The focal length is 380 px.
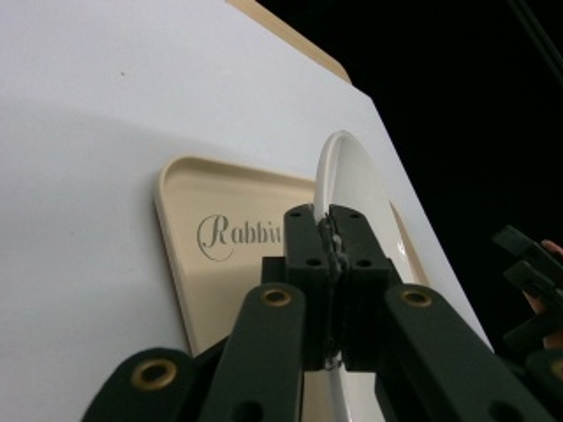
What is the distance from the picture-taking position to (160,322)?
194mm

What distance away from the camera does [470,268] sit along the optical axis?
124.9cm

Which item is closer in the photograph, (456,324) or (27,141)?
(456,324)

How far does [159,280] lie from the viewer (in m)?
0.204

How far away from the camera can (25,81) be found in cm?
19.4

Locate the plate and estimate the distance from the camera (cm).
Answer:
[349, 176], 21.5 cm

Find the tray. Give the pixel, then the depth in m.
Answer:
(182,203), 0.239 m

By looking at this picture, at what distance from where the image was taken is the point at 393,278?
8.4 centimetres

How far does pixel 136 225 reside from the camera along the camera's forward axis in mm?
208

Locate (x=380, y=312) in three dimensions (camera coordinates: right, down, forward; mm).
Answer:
(19, 20, 73)

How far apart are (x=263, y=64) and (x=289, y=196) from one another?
17.0cm

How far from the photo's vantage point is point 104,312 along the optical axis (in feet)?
0.575

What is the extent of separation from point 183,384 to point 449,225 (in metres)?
1.370

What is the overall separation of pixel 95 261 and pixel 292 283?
134mm

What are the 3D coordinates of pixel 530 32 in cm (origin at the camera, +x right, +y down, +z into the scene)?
(74.3, -53.4, 111.4)

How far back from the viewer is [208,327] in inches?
8.40

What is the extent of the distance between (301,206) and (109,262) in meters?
0.106

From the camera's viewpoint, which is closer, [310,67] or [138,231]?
[138,231]

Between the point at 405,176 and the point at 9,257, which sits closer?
the point at 9,257
